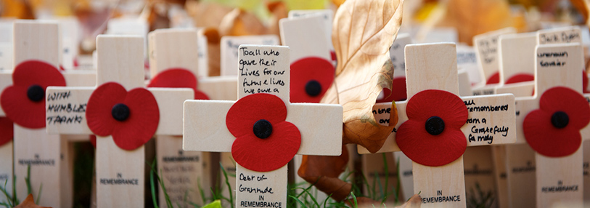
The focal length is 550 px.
Taking depth into account, the point at column 79, row 97 and the cross arm at column 298, row 115 are ten centimetres apart.
Seen from the camera, the red poppy at column 262, row 132 lies at a depth of twenty-two centimetres.
The cross arm at column 298, row 115 has a depth from the camera of twenty-three centimetres.
The fallen leaf on ground at column 326, row 174 lies at roughly twenty-five centimetres from the camera.
The vector from the red poppy at column 262, row 132 to the fallen leaf on ground at column 326, row 174 has a length of five centimetres.
Straight-line distance, the point at column 370, row 3 to the point at column 406, row 176: nine centimetres.
The distance between the lens and the point at column 406, row 176 is twenty-seven centimetres.
The point at column 310, row 119 sits twenty-three centimetres from the camera.
